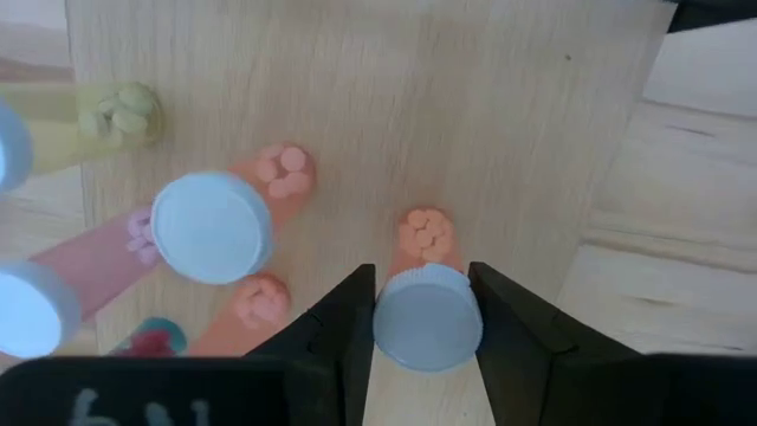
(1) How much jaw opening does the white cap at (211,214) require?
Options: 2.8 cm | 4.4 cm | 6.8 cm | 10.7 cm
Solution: 2.8 cm
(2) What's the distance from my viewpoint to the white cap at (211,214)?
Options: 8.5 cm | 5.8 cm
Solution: 8.5 cm
